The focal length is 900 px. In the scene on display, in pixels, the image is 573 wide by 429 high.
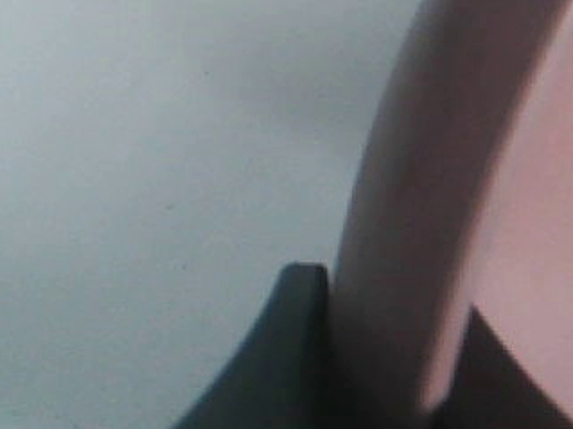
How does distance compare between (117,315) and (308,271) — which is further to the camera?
(117,315)

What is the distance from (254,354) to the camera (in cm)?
9.4

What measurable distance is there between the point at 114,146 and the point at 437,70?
0.200 meters

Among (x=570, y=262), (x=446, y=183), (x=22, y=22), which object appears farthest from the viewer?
(x=22, y=22)

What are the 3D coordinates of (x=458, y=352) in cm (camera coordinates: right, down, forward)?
(1.8, 1.4, 9.3)

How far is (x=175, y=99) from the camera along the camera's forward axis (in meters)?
0.277

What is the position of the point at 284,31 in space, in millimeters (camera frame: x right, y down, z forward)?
(-1, -60, 289)

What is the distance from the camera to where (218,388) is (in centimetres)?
8.9

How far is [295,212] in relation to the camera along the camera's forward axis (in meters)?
0.320

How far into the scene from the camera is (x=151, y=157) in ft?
0.920

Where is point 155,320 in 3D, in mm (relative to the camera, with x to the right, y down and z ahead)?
(-42, 34, 304)

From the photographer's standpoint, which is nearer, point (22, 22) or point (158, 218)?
point (22, 22)

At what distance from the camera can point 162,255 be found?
29.6 cm

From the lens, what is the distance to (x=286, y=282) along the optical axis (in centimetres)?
11.2

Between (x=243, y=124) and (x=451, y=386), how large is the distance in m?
0.214

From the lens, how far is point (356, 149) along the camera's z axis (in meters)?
0.325

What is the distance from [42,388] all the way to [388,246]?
225mm

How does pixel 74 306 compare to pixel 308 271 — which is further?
pixel 74 306

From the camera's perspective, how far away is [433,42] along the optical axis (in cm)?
8.5

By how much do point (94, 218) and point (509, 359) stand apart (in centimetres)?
20.2

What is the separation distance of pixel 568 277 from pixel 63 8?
16.4 centimetres

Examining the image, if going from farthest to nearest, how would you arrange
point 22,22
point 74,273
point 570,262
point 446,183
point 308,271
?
point 74,273, point 22,22, point 570,262, point 308,271, point 446,183
